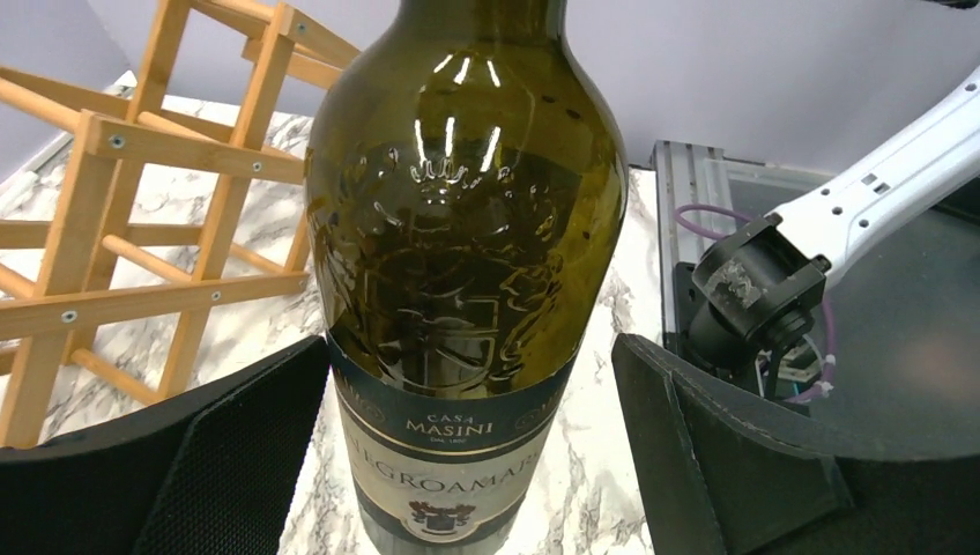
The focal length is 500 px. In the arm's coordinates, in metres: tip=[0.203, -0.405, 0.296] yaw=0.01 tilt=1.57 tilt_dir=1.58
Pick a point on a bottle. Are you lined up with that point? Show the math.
Bottle: at (467, 167)
Spot straight below the gripper: (470, 346)
Error right in the image ~ -0.001 m
Error up in the image ~ -0.013 m (measured parallel to the ground, though from here the point appears above the landing spot)
Image right, in the arm's axes = (cos(yaw), sin(yaw)) = (cos(0.01), sin(0.01)) = (1.000, 0.010)
Image up, in the arm's axes = (-sin(yaw), cos(yaw)) = (-0.010, 1.000)
Move = error right * image right + error up * image up = -0.001 * (1.000, 0.010) + (-0.013) * (-0.010, 1.000) = (-0.001, -0.013) m
Target = tip + move = (0.203, -0.405) + (-0.001, -0.013) = (0.202, -0.418) m
Length of the move = sqrt((-0.001)**2 + (-0.013)**2) = 0.013 m
Lined up (within 0.02 m)? 0.013 < 0.02, so yes
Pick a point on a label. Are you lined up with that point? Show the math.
Label: at (444, 453)
Spot straight below the gripper: (470, 346)
Error right in the image ~ -0.005 m
Error up in the image ~ -0.032 m
Image right, in the arm's axes = (cos(yaw), sin(yaw)) = (cos(0.01), sin(0.01)) = (1.000, 0.010)
Image up, in the arm's axes = (-sin(yaw), cos(yaw)) = (-0.010, 1.000)
Move = error right * image right + error up * image up = -0.005 * (1.000, 0.010) + (-0.032) * (-0.010, 1.000) = (-0.005, -0.032) m
Target = tip + move = (0.203, -0.405) + (-0.005, -0.032) = (0.198, -0.437) m
Length of the move = sqrt((-0.005)**2 + (-0.032)**2) = 0.032 m
Lined up (within 0.02 m)? 0.032 >= 0.02, so no
